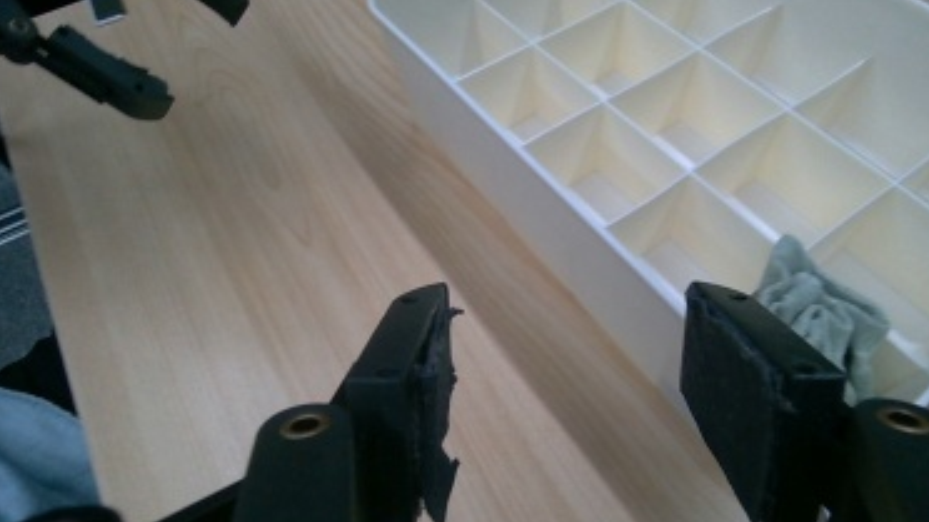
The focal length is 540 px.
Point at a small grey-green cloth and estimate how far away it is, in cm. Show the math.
Location: (840, 320)
Edge pixels: (772, 251), (871, 363)
Apparent size = sqrt((871 - 772)**2 + (363 - 251)**2) = 149 px
Physical size ~ 5.4 cm
Depth = focal length * physical size / apparent size = 540 * 5.4 / 149 = 19.6 cm
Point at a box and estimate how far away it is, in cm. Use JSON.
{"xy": [678, 123], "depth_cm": 31.2}
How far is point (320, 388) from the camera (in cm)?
24.6
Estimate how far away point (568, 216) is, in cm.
20.3
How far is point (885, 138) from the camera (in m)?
0.28
